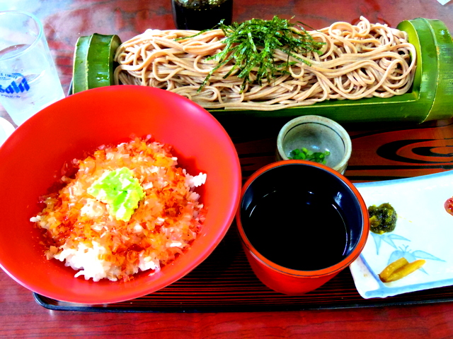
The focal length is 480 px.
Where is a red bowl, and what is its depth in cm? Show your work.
Position in the image: (289, 236)
Opposite edges: (298, 294), (302, 160)
Apparent size = √((302 − 298)² + (294 − 160)²) = 134 px
True size ≈ 8.3 cm
Depth = focal length × true size / apparent size = 480 × 8.3 / 134 = 29.7 cm
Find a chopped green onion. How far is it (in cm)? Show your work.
Position in the image: (308, 155)
Opposite edges: (289, 153), (326, 157)
Apparent size = √((326 − 289)² + (157 − 153)²) = 37 px
True size ≈ 2.7 cm
Depth = focal length × true size / apparent size = 480 × 2.7 / 37 = 35.0 cm
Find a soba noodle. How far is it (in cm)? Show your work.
Position in the image: (304, 82)
Opposite edges: (115, 72), (414, 66)
Apparent size = √((414 − 115)² + (72 − 66)²) = 299 px
True size ≈ 24.4 cm
Depth = focal length × true size / apparent size = 480 × 24.4 / 299 = 39.2 cm
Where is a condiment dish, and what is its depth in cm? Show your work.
Position in the image: (316, 140)
Opposite edges: (279, 131), (352, 147)
Apparent size = √((352 − 279)² + (147 − 131)²) = 75 px
True size ≈ 5.7 cm
Depth = focal length × true size / apparent size = 480 × 5.7 / 75 = 36.5 cm
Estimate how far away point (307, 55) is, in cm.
39.5
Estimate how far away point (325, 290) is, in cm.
31.3
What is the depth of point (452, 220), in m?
0.34
